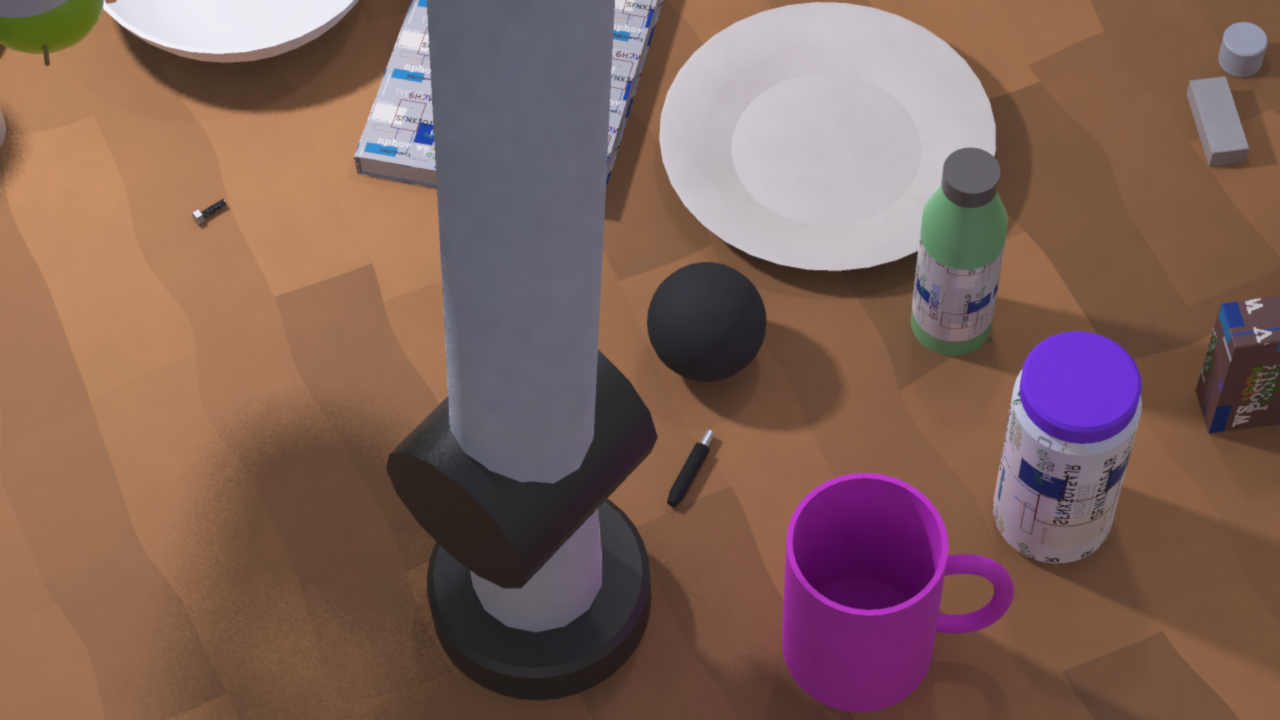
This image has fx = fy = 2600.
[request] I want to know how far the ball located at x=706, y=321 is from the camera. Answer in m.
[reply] 1.42 meters.
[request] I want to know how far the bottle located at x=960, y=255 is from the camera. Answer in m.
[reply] 1.39 meters.
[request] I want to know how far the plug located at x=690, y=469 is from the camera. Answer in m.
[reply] 1.43 meters.
